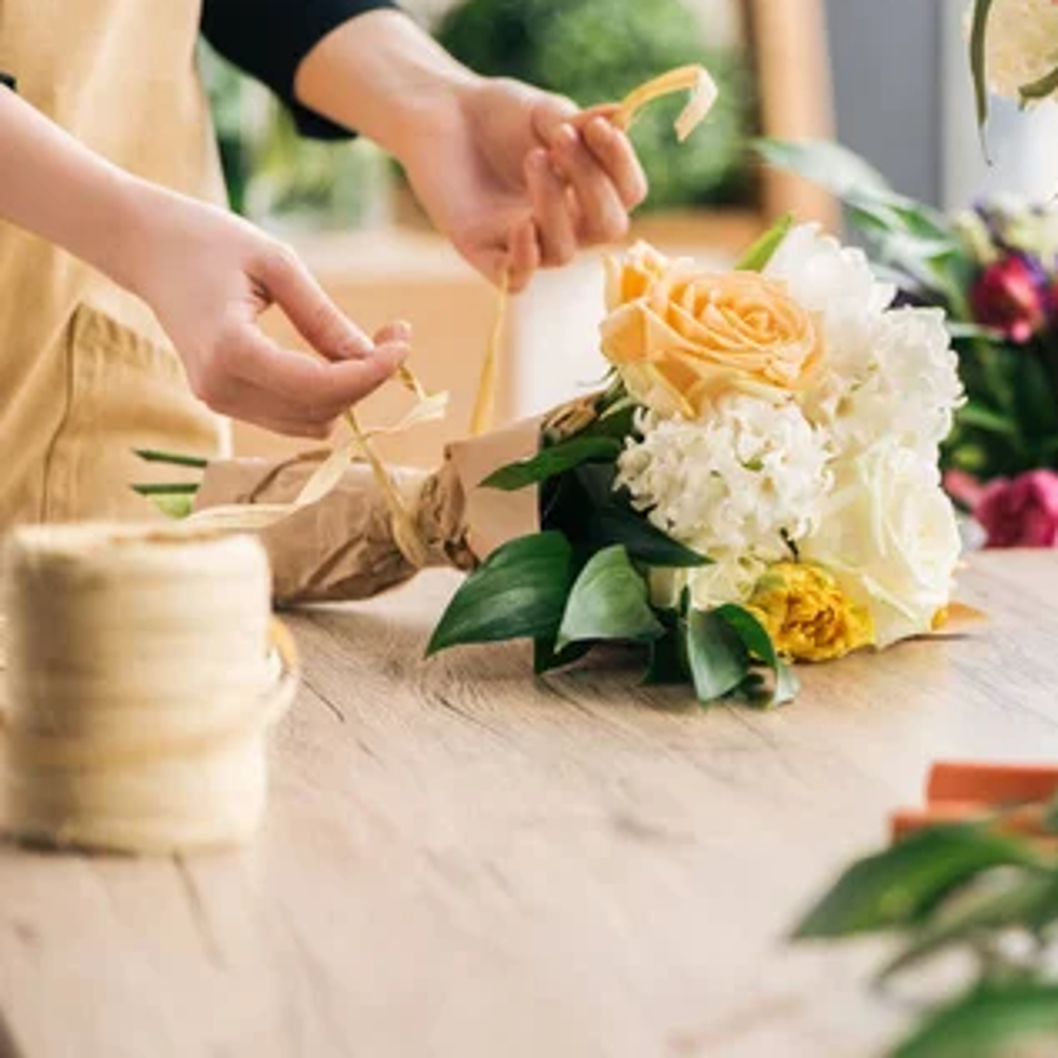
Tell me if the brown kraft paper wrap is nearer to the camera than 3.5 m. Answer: Yes.
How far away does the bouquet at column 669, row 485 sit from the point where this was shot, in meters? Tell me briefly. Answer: Estimated at 1.62 m.
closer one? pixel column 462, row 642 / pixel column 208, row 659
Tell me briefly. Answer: pixel column 208, row 659
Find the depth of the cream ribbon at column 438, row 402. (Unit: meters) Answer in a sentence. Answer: Its depth is about 1.67 m.
